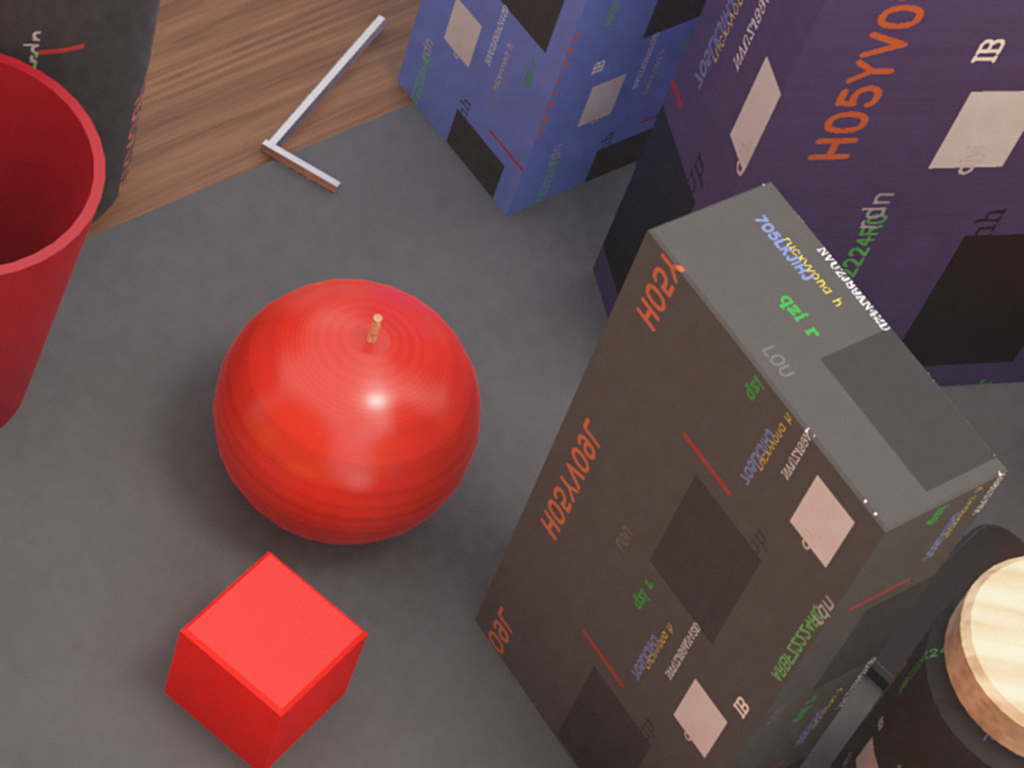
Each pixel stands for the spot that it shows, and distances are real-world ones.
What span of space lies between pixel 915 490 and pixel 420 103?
334mm

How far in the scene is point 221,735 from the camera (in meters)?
0.713

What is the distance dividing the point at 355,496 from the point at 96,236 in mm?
149

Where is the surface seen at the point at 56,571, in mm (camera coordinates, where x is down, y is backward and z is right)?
(54, -736, -131)

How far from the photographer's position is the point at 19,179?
0.738 meters

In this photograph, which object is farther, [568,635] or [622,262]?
[622,262]

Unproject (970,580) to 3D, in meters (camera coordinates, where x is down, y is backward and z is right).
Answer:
(0.062, -0.802, 0.144)

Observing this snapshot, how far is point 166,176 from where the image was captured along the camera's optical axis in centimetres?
83.2

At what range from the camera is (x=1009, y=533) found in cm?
81.7

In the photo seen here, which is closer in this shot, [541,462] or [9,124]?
[9,124]

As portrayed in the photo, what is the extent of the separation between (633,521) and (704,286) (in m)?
0.084

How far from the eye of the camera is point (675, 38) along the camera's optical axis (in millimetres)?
829

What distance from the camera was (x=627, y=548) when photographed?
67.2cm

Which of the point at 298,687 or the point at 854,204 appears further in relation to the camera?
the point at 854,204

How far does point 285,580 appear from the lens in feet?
2.325

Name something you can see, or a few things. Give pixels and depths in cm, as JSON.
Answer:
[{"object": "cube", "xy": [264, 662], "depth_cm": 69.2}, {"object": "box", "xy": [730, 504], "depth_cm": 62.5}]

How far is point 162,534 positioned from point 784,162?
211 millimetres

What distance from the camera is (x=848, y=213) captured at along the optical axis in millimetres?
759
